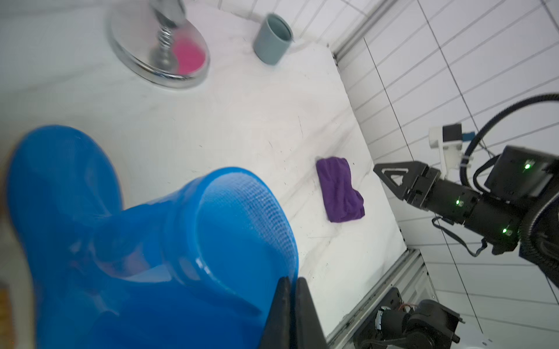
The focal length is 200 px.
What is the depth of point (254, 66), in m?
0.463
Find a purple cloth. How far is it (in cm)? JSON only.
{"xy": [344, 207], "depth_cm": 48.0}
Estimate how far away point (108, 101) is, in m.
0.278
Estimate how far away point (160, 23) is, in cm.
30.8
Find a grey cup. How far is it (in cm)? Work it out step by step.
Pixel: (274, 38)
Edge pixels: (258, 32), (287, 48)
Apparent span = sqrt((287 - 258)**2 + (48 - 32)**2) = 33 px
True span ~ 7.3 cm
Distance = focal length * true span / apparent span = 200 * 7.3 / 33 = 44.2 cm
